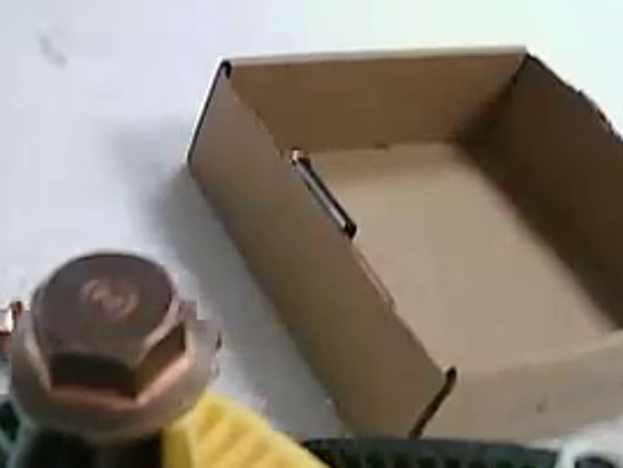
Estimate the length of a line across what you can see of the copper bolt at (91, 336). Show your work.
Physical span ≈ 2.0 cm
Endpoints: (44, 281), (166, 424)
Span in the image = sqrt((166 - 44)^2 + (424 - 281)^2) = 188 px
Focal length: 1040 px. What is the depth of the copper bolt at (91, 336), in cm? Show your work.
Distance = focal length * physical span / span in the image = 1040 * 2.0 / 188 = 11.1 cm
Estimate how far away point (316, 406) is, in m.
0.330
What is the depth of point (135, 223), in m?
0.372
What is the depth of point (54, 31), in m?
0.452
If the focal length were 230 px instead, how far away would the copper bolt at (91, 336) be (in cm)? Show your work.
Distance = focal length * physical span / span in the image = 230 * 2.0 / 188 = 2.4 cm
